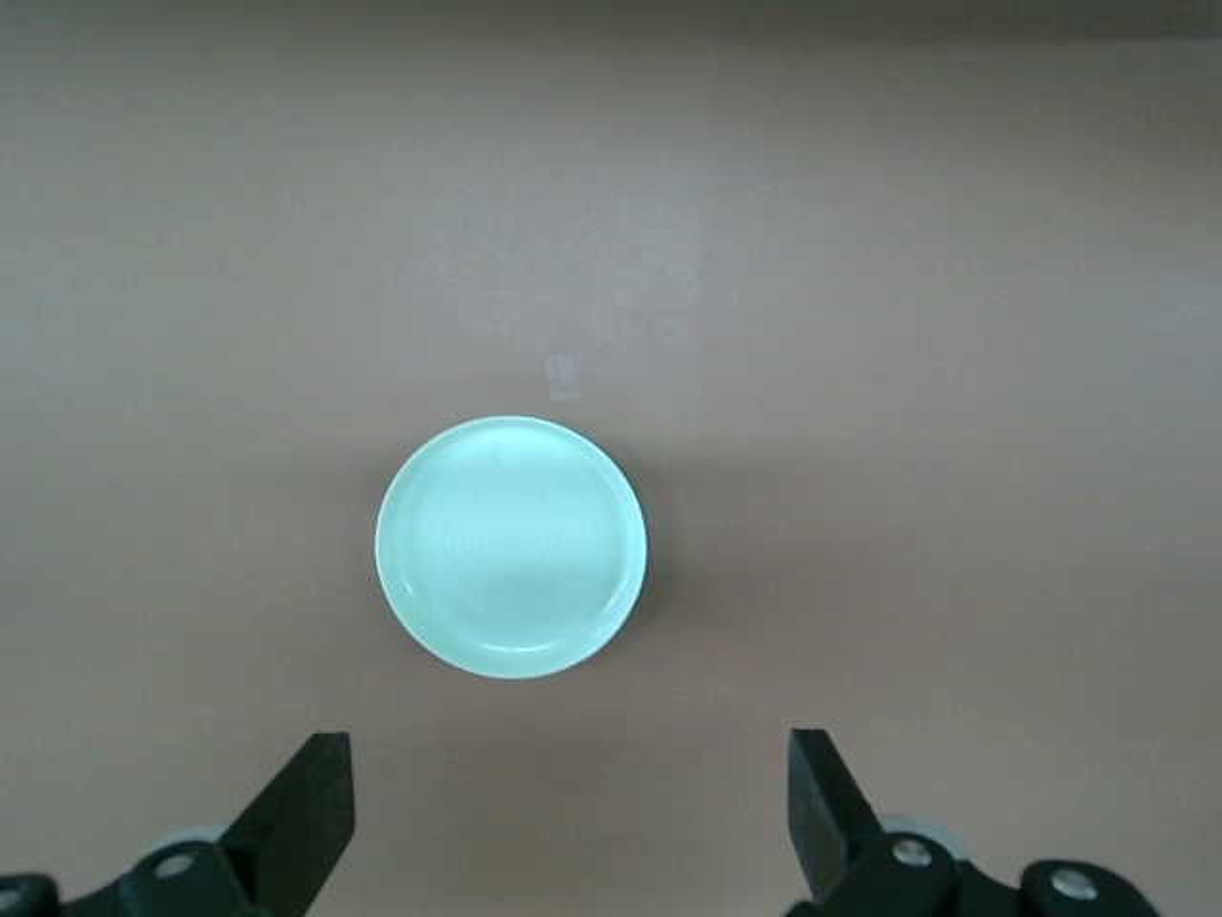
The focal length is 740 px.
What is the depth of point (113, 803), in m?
0.540
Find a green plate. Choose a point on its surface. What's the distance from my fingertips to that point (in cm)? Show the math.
Where the fingertips would meet: at (570, 746), depth ≈ 16.4 cm
Green plate: at (510, 553), depth ≈ 52.2 cm
Ahead = object depth - fingertip depth = 52.2 - 16.4 = 35.8 cm
Right of the fingertips ≈ -6.4 cm
Down from the fingertips ≈ -0.2 cm
Straight-line distance = √(ahead² + right² + down²) = √(35.8² + (-6.4)² + (-0.2)²) = 36.4 cm
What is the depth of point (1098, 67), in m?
0.484
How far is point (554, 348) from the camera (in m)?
0.503
